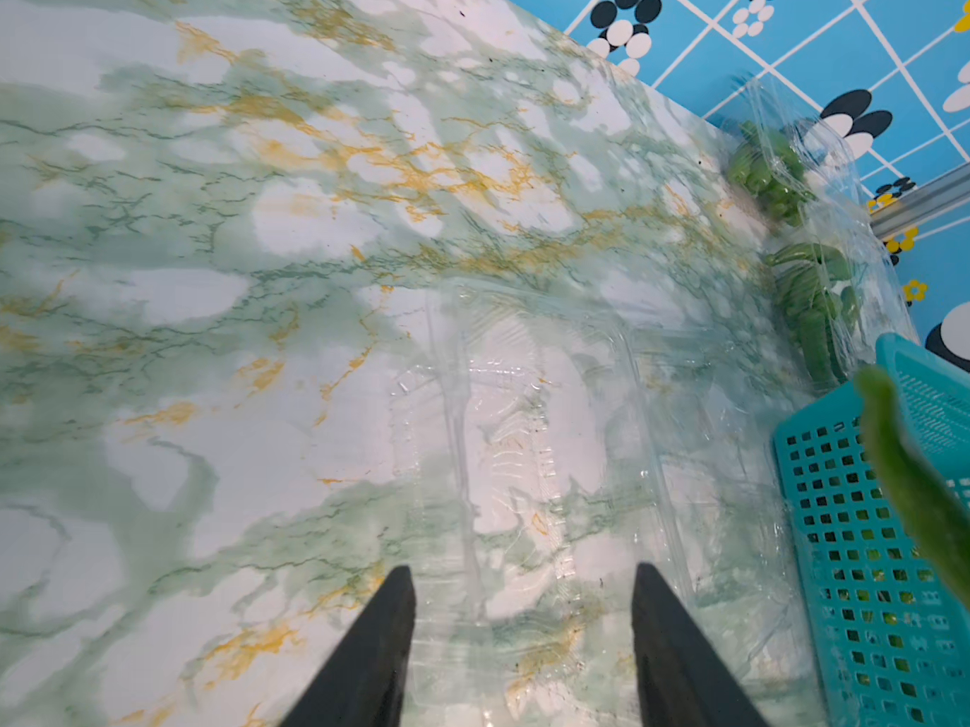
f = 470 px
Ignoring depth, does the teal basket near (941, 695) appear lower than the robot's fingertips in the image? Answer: yes
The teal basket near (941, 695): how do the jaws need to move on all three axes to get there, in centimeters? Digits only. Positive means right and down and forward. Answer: [+23.1, +19.8, +8.1]
